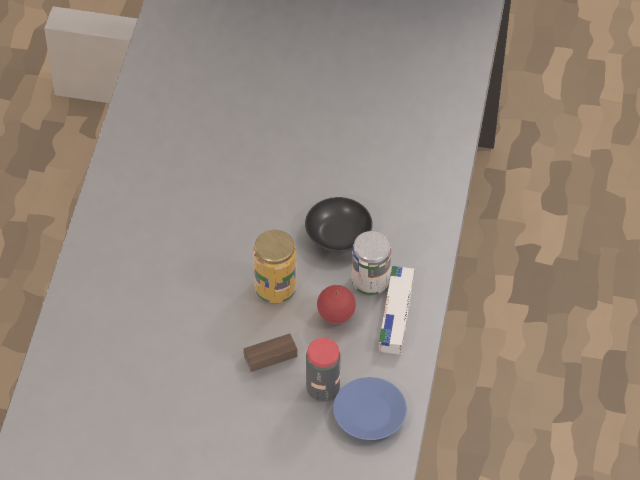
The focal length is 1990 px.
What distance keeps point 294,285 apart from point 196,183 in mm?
374

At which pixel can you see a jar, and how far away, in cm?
(274, 266), 411.4 cm

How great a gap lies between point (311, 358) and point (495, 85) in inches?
56.26

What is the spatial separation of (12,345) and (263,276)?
1.078 m

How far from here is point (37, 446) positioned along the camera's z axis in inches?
158.03

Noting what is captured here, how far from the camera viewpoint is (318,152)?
446.9 centimetres

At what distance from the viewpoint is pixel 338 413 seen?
4.041 metres

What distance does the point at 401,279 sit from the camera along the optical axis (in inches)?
166.00

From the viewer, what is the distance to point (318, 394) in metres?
4.056

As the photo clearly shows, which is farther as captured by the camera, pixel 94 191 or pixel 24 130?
pixel 24 130

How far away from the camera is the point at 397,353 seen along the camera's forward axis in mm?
4145

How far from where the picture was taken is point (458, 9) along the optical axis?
4730 millimetres

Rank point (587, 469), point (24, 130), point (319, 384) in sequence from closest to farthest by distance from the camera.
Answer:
1. point (319, 384)
2. point (587, 469)
3. point (24, 130)

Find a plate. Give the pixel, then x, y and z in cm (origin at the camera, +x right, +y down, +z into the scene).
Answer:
[370,408], at (10.3, 34.4, 406.5)

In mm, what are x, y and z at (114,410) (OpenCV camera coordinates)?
(-420, 348, 4065)

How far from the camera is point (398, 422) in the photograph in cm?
402.9

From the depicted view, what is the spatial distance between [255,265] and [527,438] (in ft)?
3.366

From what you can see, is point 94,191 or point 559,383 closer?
point 94,191

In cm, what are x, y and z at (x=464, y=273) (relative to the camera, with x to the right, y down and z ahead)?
(37.2, 8.6, 512.3)
